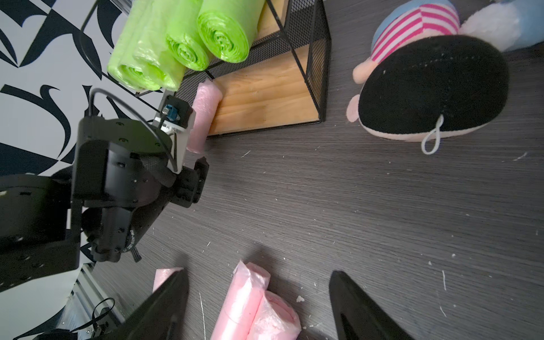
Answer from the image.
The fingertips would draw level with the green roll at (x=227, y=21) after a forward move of 13.1 centimeters.
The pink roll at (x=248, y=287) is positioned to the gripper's left.
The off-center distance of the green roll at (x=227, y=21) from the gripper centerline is 3.0 centimeters to the left.
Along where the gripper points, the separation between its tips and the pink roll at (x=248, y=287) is 9.3 centimeters.
